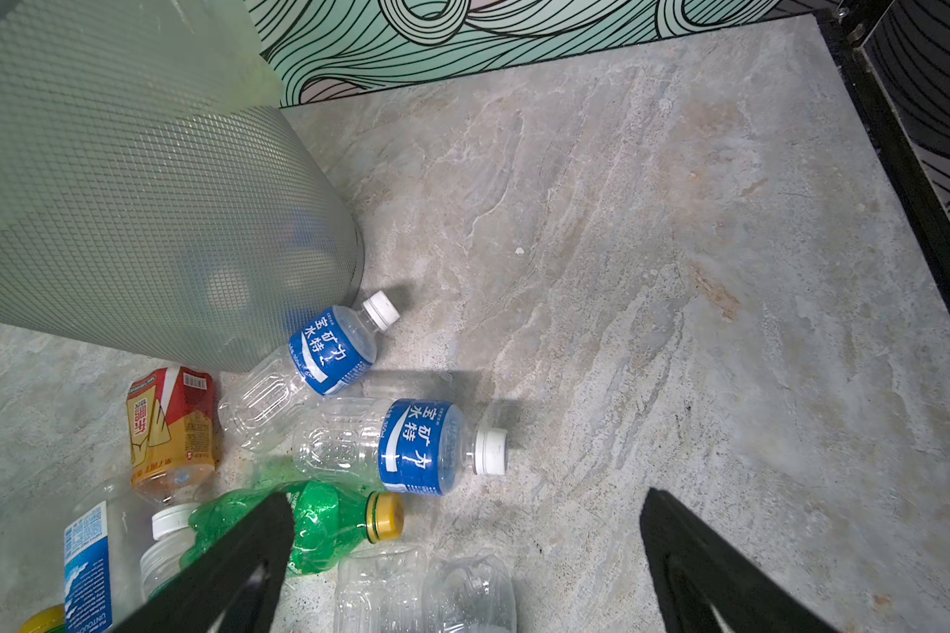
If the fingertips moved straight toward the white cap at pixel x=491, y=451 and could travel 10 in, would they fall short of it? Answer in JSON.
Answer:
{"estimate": false}
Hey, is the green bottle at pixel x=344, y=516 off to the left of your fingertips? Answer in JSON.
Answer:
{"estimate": true}
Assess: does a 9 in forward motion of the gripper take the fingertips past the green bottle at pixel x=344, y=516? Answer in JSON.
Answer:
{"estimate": true}
